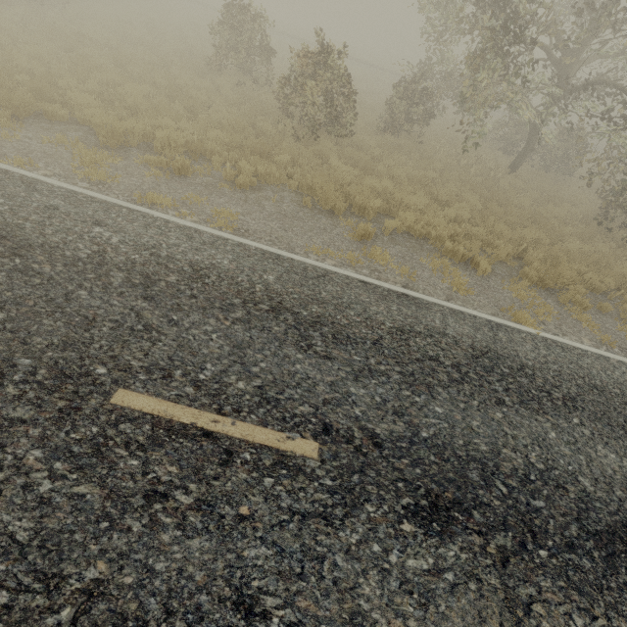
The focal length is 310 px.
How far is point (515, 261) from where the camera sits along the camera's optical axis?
9.15m

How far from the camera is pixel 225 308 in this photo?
4566mm

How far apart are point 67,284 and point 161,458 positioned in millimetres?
2766

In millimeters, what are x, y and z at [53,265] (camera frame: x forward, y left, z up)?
(4297, 3565, 651)

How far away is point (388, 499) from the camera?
3.25 m

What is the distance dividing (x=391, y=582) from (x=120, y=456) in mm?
2708

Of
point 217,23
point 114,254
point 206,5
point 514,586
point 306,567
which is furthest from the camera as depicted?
point 206,5

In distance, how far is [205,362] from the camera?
12.6 feet

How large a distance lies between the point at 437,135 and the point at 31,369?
20.2m

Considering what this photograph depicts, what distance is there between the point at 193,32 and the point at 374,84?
44.3ft

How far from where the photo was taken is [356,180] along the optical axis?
387 inches

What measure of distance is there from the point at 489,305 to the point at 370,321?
11.3ft

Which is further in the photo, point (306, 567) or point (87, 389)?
point (87, 389)

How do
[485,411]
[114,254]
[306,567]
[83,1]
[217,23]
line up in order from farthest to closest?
[83,1], [217,23], [114,254], [485,411], [306,567]

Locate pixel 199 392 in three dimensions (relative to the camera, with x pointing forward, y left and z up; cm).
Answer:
(354, 129, -89)

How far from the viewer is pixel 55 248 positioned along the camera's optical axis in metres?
4.55

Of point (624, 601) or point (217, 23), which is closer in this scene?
point (624, 601)

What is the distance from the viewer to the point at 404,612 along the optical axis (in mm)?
2652

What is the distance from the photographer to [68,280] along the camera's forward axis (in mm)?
4180

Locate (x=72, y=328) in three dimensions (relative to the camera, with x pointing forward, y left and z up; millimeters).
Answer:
(3697, 2848, -179)

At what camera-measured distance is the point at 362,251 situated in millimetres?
7219

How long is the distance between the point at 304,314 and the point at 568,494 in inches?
160
